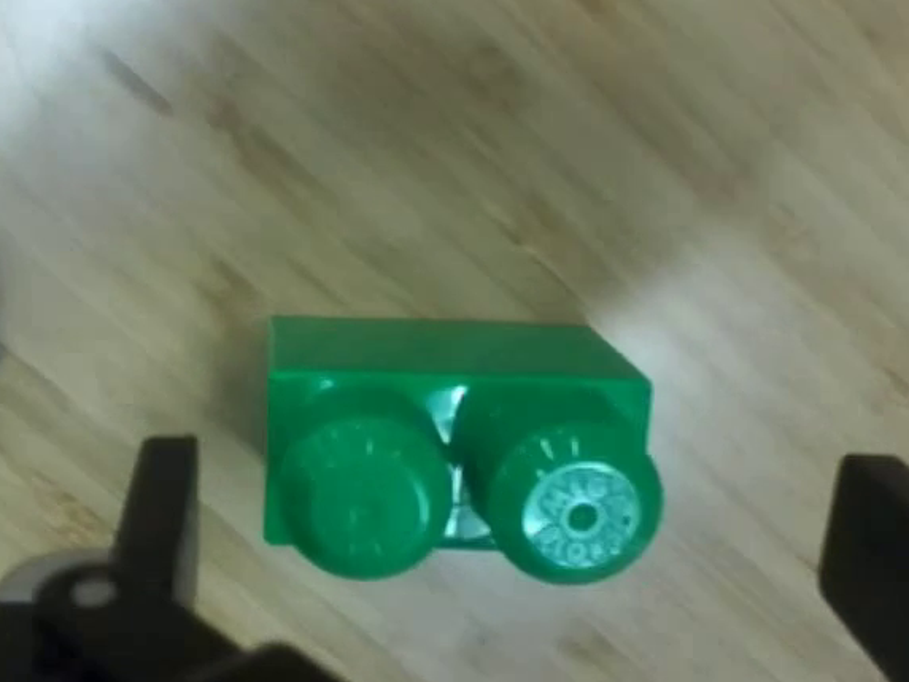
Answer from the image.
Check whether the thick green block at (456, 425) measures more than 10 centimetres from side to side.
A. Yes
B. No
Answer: B
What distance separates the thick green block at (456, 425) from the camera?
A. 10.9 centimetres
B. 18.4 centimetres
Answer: B
